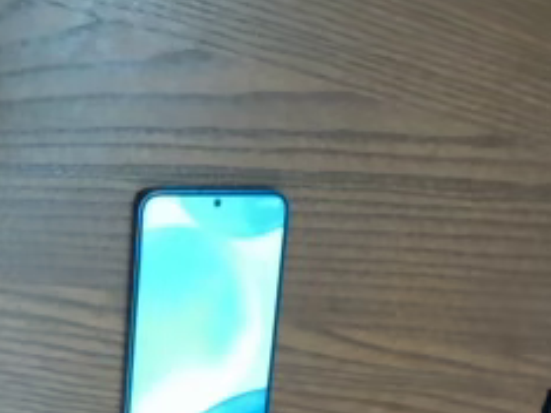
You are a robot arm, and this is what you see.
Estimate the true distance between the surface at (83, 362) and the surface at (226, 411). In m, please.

0.078 metres

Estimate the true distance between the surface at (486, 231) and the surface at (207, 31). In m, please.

0.203 metres

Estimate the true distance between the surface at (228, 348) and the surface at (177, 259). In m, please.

0.055 metres

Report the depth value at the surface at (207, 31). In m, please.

0.343 metres

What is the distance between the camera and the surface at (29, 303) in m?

0.332 metres

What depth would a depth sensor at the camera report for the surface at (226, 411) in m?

0.383 metres

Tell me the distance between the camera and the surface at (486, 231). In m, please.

0.448 metres

